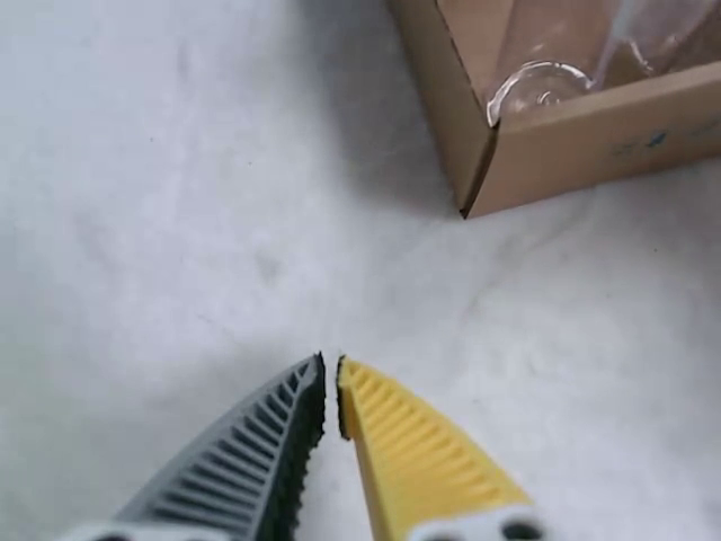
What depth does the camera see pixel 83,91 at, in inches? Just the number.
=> 7.9
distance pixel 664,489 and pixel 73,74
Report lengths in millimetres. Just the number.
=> 256
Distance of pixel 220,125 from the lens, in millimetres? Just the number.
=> 192
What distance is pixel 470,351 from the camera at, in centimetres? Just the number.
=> 16.7
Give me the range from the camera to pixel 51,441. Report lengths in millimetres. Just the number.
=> 169
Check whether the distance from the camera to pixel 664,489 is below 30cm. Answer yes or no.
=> Yes
